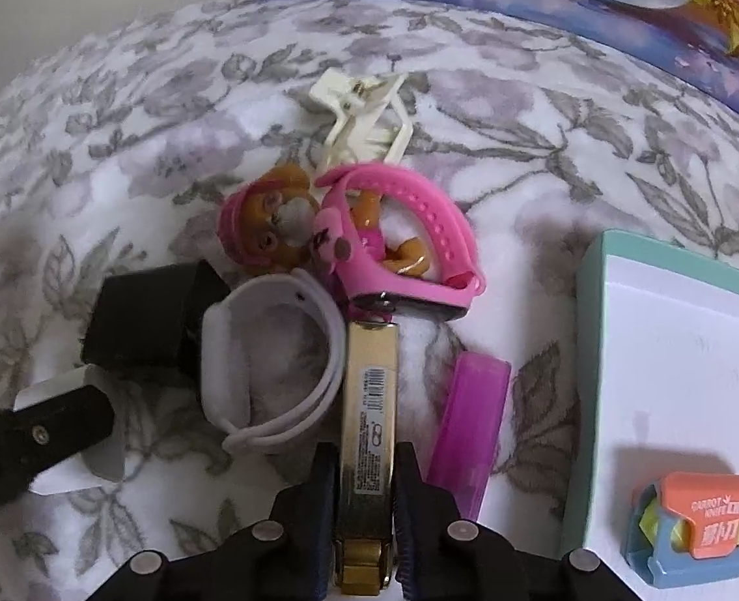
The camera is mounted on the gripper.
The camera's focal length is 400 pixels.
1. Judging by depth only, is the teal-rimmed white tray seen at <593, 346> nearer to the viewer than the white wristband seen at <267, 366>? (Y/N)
Y.
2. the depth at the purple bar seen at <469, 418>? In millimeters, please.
Roughly 123 millimeters.
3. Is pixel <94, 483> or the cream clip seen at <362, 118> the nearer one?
Pixel <94, 483>.
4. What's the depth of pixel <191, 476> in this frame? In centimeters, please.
Roughly 12.6 centimeters.
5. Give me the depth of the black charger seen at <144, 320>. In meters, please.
Roughly 0.125 meters.
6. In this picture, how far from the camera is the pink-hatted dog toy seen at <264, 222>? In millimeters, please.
Roughly 135 millimeters.
